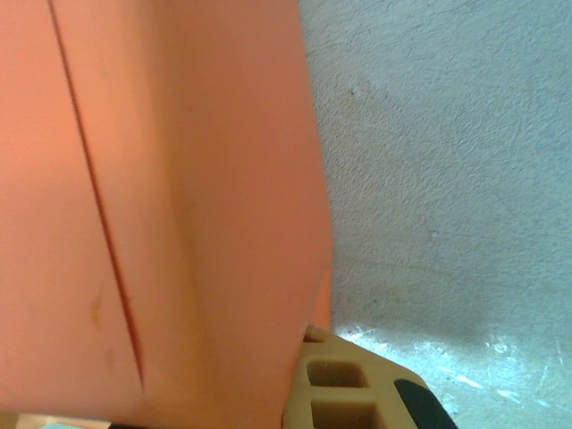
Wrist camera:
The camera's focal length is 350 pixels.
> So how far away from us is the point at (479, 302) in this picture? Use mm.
~93 mm
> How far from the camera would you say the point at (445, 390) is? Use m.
~0.101 m
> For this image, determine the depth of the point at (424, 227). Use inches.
~3.7 in
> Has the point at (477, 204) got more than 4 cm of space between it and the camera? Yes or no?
yes
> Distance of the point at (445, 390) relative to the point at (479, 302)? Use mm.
~29 mm
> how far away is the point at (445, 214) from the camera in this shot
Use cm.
~9.2 cm
